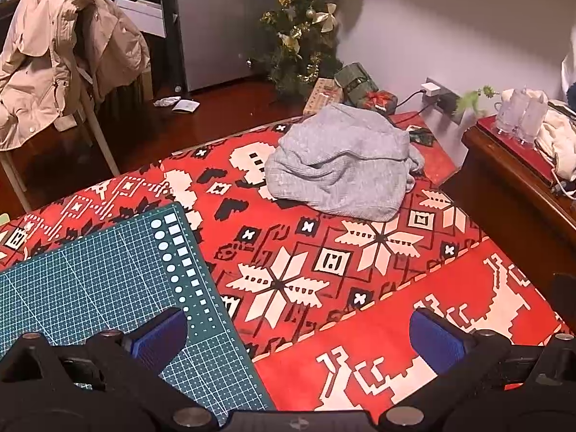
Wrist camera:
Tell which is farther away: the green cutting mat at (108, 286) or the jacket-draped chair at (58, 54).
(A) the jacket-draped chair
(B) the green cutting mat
(A) the jacket-draped chair

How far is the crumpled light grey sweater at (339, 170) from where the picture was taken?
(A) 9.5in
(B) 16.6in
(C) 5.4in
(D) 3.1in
(B) 16.6in

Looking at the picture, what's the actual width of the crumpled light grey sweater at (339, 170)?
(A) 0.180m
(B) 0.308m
(A) 0.180m

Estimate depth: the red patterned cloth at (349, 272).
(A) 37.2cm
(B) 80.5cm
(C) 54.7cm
(A) 37.2cm

